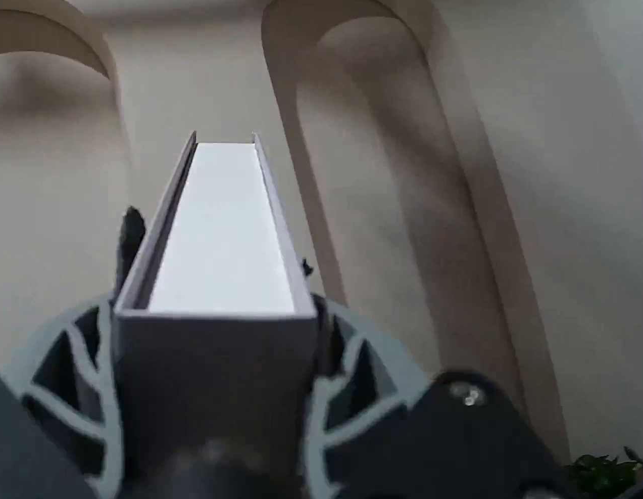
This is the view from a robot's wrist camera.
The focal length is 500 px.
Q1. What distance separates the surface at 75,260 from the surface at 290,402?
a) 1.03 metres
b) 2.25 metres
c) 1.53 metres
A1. c

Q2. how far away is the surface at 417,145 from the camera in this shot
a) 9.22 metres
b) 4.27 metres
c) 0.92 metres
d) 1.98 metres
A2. d

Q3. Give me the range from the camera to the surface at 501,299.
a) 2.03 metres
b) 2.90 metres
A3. a

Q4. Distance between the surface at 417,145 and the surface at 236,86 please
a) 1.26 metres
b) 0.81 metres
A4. b

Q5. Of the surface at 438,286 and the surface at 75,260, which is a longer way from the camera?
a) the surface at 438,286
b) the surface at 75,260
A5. a

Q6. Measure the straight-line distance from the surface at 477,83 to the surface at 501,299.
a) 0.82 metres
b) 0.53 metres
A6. a

